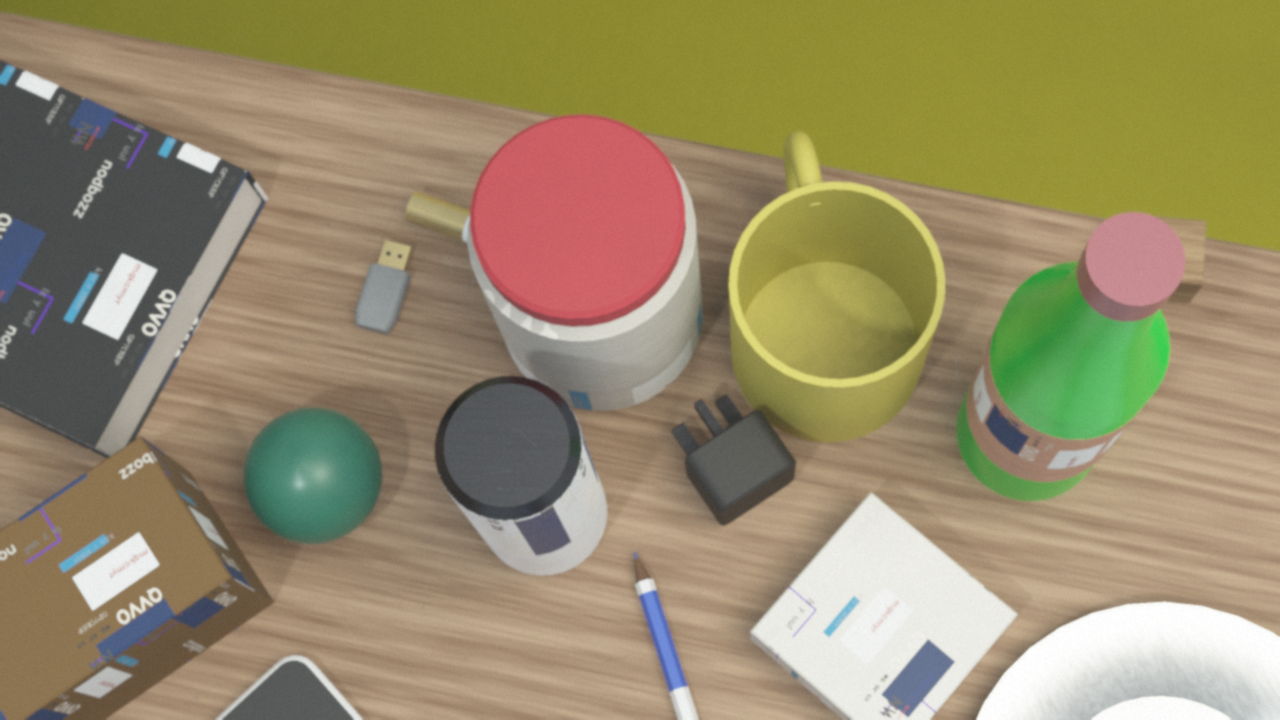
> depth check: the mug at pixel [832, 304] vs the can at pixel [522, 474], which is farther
the mug
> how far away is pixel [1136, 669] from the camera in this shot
roughly 764 mm
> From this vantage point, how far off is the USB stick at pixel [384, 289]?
roughly 824 mm
